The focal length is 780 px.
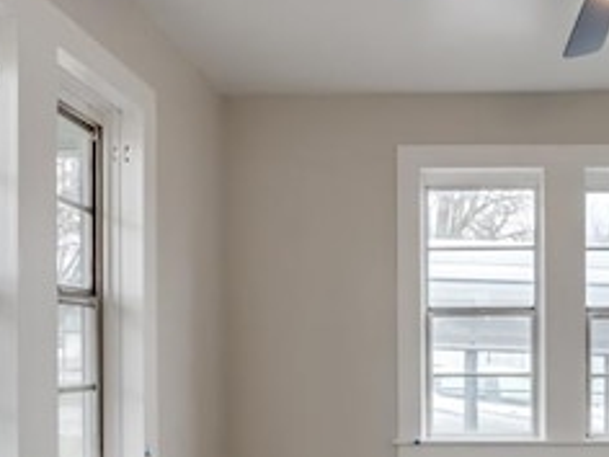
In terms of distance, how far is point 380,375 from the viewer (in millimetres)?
4030

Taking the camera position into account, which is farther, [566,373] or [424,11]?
[566,373]

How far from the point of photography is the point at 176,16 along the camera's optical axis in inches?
135

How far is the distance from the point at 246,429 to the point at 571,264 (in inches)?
75.7

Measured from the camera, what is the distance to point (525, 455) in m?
3.79

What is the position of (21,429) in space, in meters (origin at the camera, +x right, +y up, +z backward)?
(-0.78, -0.58, -2.34)

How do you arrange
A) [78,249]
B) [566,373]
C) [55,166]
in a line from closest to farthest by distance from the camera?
[55,166], [78,249], [566,373]

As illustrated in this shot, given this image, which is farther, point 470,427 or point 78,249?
point 470,427

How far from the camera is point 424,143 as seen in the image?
4128mm

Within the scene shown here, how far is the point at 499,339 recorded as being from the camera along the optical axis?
4010 millimetres

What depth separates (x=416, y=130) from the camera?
4.15 meters

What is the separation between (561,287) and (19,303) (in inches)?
102

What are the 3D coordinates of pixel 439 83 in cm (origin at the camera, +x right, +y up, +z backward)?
(70, 71, -399)

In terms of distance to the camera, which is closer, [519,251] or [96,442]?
[96,442]

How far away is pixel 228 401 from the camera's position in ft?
13.6

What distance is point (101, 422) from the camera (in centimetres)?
313

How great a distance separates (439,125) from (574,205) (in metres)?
0.81

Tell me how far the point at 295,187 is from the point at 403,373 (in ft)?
3.71

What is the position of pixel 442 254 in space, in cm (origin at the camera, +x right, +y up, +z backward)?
(75, -14, -414)

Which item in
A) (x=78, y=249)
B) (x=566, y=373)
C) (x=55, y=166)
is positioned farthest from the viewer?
(x=566, y=373)

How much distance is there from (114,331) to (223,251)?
3.53 ft

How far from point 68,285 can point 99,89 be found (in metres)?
0.71

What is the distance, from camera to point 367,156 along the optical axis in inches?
165
